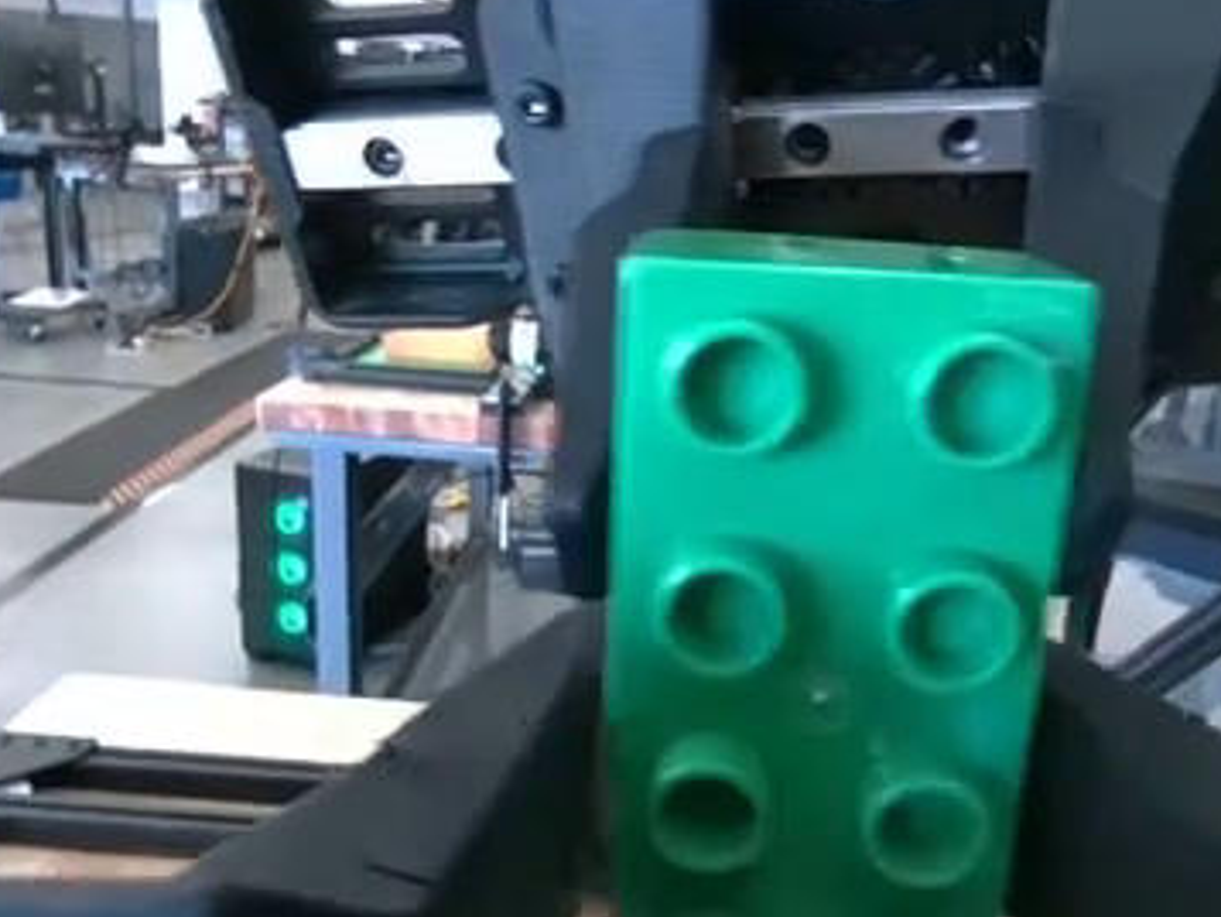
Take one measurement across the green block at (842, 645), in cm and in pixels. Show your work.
Real size ≈ 3.3 cm
Edges: (611, 628), (1044, 661)
Apparent size = √((1044 - 611)² + (661 - 628)²) = 434 px
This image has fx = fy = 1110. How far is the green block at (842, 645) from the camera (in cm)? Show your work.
Distance = focal length · real size / apparent size = 1110 · 3.3 / 434 = 8.4 cm
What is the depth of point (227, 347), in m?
5.280
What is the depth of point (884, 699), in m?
0.085
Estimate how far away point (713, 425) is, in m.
0.079
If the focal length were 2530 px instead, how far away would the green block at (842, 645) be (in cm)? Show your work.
Distance = focal length · real size / apparent size = 2530 · 3.3 / 434 = 19.2 cm
